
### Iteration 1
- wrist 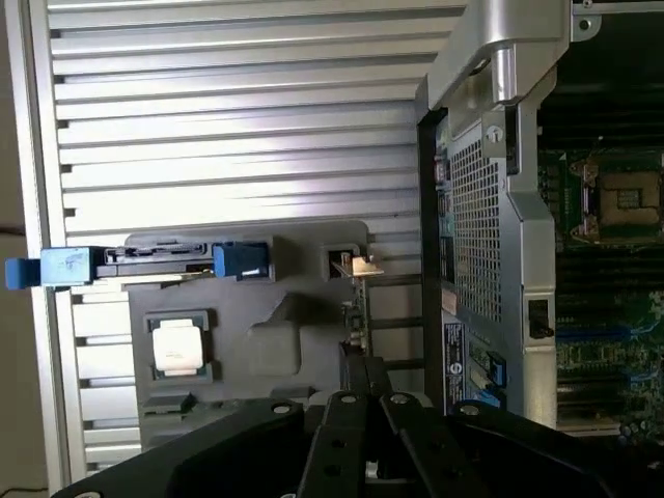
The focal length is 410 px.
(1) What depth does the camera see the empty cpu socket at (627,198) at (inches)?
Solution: 13.7 inches
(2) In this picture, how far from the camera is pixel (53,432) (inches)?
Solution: 14.4 inches
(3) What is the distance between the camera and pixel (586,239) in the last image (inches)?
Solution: 13.9 inches

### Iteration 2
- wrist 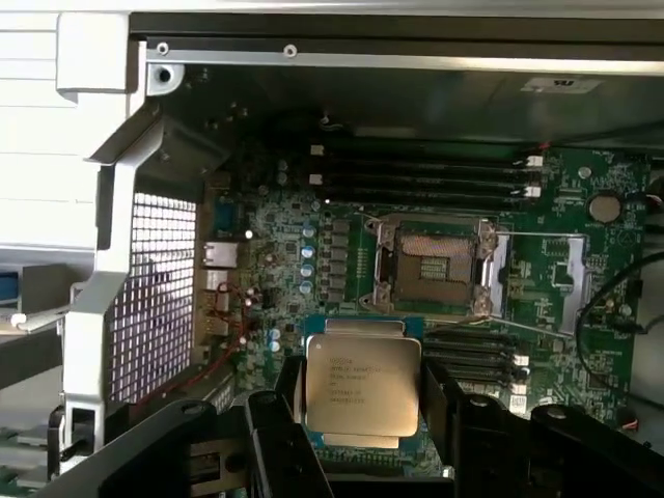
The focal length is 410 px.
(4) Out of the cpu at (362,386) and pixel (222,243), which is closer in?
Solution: the cpu at (362,386)

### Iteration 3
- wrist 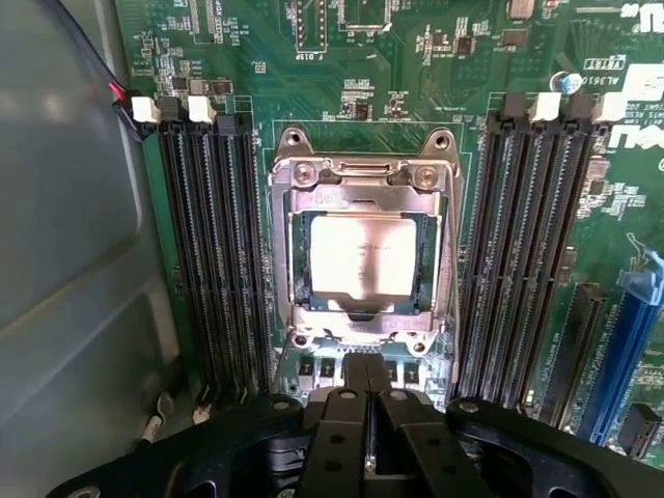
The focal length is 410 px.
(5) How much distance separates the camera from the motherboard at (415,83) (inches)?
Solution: 5.8 inches
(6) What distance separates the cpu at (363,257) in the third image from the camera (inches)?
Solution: 6.7 inches

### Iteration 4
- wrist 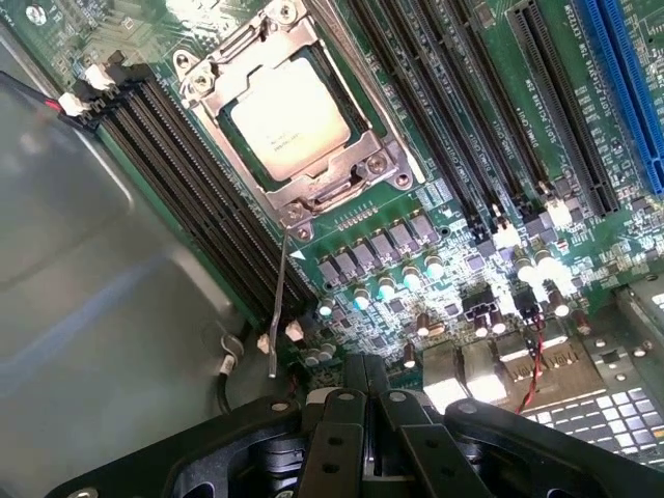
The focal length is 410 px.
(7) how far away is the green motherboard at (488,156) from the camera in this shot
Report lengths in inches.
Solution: 6.8 inches
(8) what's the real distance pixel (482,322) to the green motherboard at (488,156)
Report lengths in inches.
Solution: 3.2 inches
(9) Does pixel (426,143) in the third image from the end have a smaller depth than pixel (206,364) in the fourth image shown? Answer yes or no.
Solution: no

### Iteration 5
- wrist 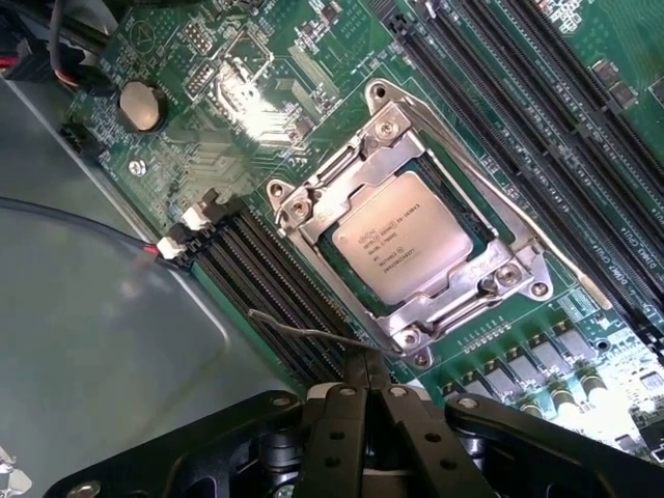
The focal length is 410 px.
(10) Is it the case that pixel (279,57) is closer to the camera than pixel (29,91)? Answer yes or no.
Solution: yes
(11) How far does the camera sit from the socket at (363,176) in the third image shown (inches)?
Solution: 6.2 inches
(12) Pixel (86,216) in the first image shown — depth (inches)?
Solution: 14.3 inches
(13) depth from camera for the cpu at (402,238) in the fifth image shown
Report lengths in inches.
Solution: 6.1 inches
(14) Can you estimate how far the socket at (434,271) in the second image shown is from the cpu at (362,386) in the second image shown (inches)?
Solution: 6.8 inches
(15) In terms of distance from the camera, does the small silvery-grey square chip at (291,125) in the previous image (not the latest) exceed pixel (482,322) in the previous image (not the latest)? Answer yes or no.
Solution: no
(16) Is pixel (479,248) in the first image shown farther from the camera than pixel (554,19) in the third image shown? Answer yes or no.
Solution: yes
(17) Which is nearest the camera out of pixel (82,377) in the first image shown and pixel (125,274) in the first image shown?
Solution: pixel (125,274) in the first image shown
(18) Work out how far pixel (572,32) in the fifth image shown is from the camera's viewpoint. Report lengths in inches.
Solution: 5.1 inches
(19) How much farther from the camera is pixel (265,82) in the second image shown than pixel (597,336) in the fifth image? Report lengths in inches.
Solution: 2.0 inches
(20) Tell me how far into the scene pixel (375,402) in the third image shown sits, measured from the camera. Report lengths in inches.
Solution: 4.6 inches
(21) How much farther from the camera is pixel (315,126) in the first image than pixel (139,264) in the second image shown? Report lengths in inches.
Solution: 6.2 inches
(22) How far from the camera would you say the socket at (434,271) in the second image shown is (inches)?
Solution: 11.7 inches
